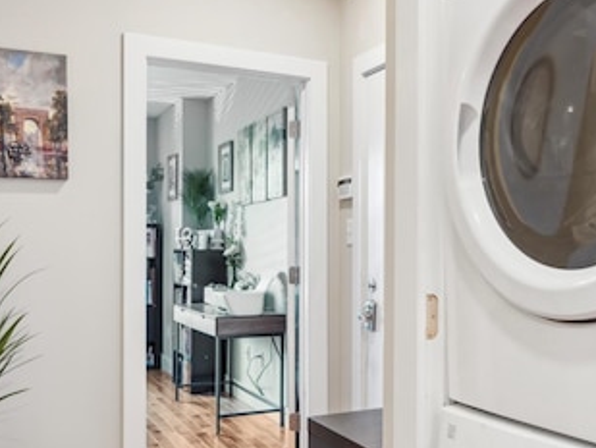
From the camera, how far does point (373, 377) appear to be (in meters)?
3.33

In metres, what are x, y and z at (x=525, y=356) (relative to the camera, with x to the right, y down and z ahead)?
(0.35, 0.21, 1.06)

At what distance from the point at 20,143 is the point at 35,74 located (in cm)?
29

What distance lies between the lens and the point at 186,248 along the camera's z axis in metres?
6.43

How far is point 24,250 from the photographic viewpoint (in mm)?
3027

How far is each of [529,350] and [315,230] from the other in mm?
2521

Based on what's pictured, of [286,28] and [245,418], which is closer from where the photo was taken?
[286,28]

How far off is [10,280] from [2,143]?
1.80 ft

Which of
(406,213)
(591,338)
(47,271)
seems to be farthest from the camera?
(47,271)

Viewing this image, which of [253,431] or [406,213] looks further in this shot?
[253,431]

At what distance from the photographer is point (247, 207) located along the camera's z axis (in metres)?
5.58

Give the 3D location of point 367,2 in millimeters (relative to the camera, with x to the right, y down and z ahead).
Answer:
(336, -1043, 3357)

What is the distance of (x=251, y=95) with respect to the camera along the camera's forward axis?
547 cm

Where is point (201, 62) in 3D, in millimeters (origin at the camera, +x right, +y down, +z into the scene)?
(-425, -728, 3307)

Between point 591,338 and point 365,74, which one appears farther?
point 365,74

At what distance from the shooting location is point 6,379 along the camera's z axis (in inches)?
118

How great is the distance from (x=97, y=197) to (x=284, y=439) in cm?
204

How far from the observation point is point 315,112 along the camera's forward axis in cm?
355

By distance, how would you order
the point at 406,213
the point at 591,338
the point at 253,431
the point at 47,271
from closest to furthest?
the point at 591,338 < the point at 406,213 < the point at 47,271 < the point at 253,431

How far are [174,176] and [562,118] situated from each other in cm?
609

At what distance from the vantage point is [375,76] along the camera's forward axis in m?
3.34

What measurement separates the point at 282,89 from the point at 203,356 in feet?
7.64

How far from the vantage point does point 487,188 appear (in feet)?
3.78
